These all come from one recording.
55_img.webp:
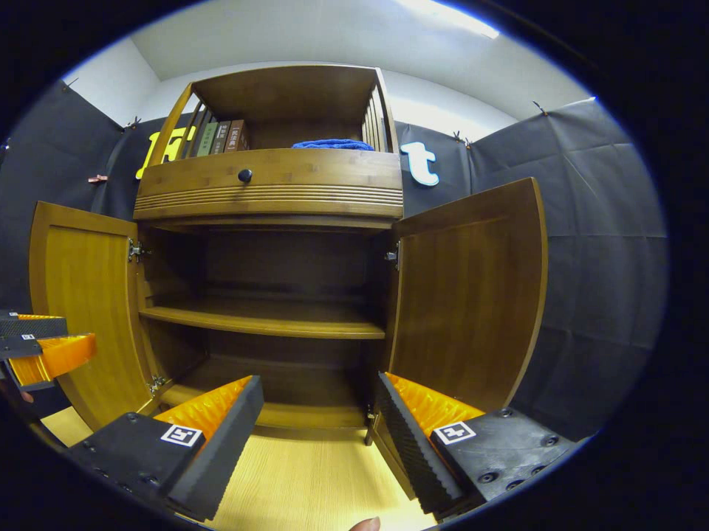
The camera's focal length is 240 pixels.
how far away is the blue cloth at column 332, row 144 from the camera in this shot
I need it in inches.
19.1in
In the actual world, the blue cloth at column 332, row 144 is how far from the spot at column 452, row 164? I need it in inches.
36.8in
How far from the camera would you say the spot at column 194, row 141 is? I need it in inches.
20.6in
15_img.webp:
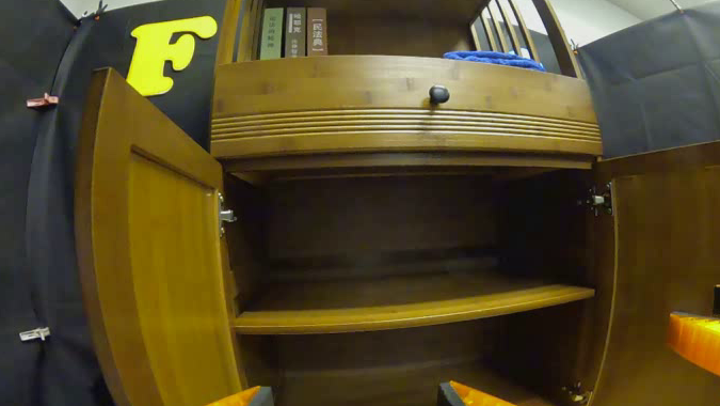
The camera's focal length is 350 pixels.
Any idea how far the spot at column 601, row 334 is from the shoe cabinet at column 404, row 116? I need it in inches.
18.1in
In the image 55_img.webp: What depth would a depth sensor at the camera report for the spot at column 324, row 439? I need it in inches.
18.0in
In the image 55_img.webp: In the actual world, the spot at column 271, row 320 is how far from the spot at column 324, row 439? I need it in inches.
15.8in
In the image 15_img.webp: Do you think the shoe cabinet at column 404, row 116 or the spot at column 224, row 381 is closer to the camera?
The spot at column 224, row 381
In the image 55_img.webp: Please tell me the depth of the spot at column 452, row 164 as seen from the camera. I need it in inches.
44.5in
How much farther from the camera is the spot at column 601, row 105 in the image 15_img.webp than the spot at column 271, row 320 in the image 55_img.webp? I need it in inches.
26.2in
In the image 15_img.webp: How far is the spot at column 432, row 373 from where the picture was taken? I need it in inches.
27.9in
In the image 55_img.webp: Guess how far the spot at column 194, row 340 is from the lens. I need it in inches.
23.8in
